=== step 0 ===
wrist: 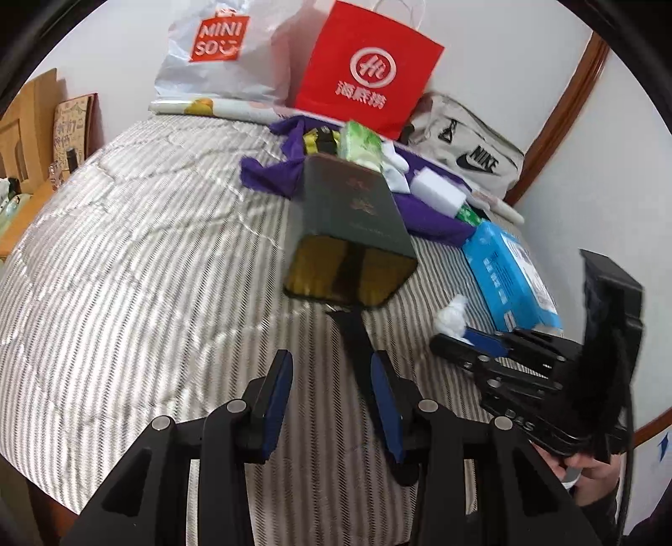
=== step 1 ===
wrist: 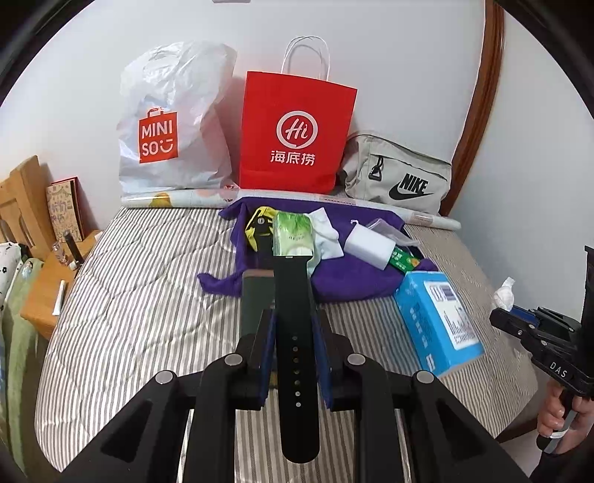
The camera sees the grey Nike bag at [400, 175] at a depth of 49 cm.
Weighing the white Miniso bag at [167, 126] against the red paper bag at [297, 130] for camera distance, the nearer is the white Miniso bag.
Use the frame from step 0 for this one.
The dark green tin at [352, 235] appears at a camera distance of 15 cm.
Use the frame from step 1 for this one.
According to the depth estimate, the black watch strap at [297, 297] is 13 cm from the camera.
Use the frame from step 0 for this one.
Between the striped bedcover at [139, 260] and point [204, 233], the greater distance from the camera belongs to point [204, 233].
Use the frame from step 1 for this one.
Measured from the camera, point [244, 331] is 20 cm away.
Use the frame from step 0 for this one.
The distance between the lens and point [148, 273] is 15 cm.
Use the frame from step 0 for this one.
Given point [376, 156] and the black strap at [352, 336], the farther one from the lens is point [376, 156].
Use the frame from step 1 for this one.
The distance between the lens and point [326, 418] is 20 cm.
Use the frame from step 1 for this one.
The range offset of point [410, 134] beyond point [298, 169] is 8 cm.
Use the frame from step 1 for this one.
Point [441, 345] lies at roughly 22 cm from the camera.
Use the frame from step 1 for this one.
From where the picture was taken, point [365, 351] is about 27 cm away.
